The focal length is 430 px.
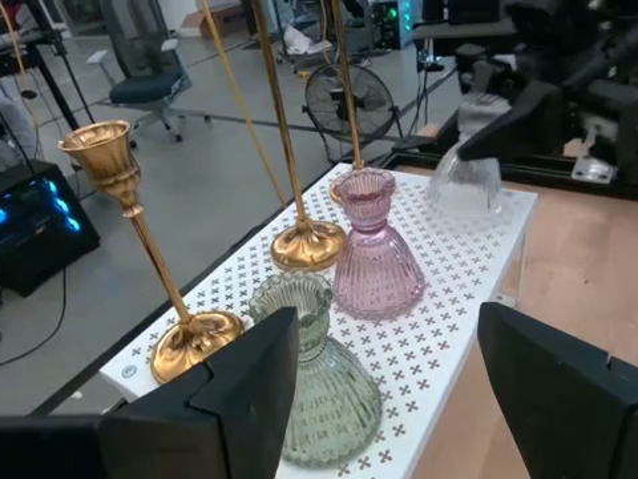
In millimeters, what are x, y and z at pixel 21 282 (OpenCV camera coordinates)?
(-1417, 207, 2127)

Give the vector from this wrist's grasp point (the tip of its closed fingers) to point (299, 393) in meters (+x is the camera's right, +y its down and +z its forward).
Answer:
(-0.026, 0.055, 0.103)

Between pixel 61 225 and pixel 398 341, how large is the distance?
2375 millimetres

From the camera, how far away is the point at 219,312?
1.037ft

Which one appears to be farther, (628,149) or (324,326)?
(628,149)

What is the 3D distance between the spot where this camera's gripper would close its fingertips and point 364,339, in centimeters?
17.9

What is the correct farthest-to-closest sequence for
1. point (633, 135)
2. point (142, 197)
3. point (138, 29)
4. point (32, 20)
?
point (138, 29) → point (142, 197) → point (32, 20) → point (633, 135)

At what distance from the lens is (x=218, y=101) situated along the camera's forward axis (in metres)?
3.910

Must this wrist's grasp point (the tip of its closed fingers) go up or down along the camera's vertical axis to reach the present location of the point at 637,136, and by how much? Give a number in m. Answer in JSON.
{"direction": "up", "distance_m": 0.088}

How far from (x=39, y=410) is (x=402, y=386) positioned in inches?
68.19

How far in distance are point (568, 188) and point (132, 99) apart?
130.62 inches

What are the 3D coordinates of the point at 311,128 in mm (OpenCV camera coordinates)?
(-49, -812, 3167)

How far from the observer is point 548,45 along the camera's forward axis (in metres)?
0.311

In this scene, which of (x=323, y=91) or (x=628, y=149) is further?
(x=323, y=91)

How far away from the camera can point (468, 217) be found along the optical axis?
1.209ft

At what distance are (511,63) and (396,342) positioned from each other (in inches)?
9.58

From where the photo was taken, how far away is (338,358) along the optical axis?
22.0 cm

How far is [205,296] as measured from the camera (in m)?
0.343

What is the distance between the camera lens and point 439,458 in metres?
0.340

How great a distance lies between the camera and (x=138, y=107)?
3.384m

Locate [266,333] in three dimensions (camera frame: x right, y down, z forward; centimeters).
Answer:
(-1.0, 1.9, 8.8)

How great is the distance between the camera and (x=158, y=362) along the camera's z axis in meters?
0.291

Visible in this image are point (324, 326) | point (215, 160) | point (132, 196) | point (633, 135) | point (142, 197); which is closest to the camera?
point (324, 326)

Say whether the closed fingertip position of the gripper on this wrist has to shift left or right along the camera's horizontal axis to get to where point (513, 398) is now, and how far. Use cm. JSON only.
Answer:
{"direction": "right", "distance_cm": 2.3}

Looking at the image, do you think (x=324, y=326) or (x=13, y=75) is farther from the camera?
(x=13, y=75)

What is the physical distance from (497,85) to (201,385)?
346 millimetres

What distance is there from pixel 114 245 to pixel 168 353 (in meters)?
2.281
